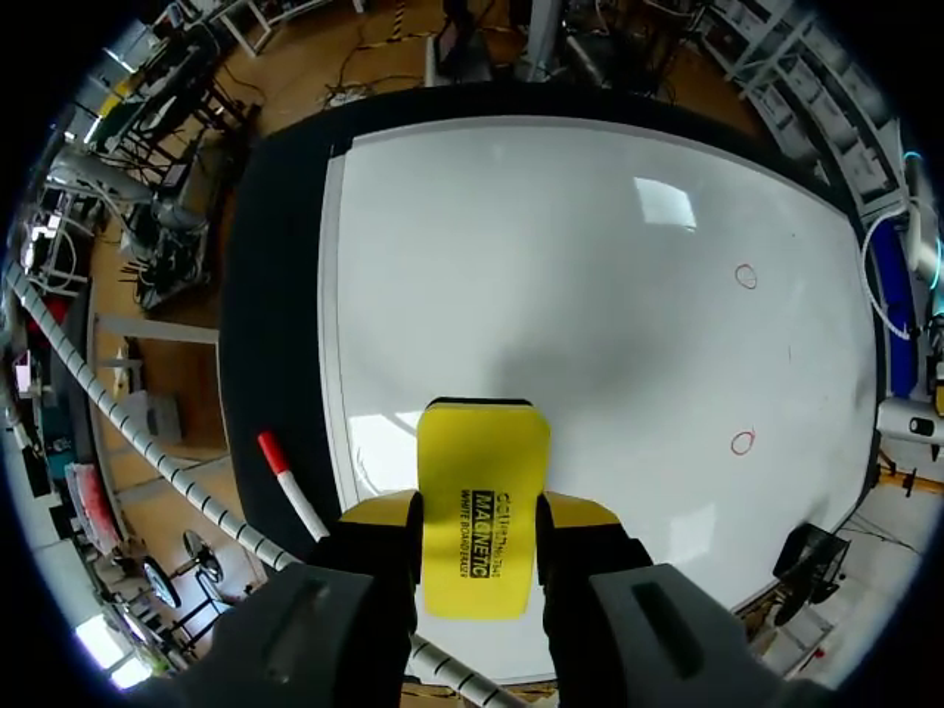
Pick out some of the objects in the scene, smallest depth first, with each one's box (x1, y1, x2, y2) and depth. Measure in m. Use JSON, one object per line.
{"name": "red and white marker", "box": [257, 432, 329, 541], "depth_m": 0.211}
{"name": "white whiteboard", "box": [319, 118, 876, 681], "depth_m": 0.212}

